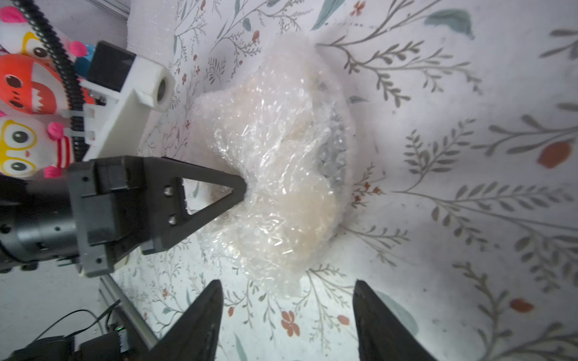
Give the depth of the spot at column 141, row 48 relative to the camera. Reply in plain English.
The depth is 47.1 centimeters.
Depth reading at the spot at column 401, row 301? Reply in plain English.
It's 11.7 centimeters away.
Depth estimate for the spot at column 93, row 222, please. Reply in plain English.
I'd estimate 11.9 centimeters.
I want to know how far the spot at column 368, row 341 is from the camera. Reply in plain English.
Somewhere near 8.2 centimeters.
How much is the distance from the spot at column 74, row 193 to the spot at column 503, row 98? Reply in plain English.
23.1 centimeters or so.
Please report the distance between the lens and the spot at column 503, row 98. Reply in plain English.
About 9.6 centimeters from the camera.
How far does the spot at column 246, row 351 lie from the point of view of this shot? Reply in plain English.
Somewhere near 19.3 centimeters.
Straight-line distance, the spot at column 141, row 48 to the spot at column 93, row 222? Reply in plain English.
The distance is about 52.3 centimeters.
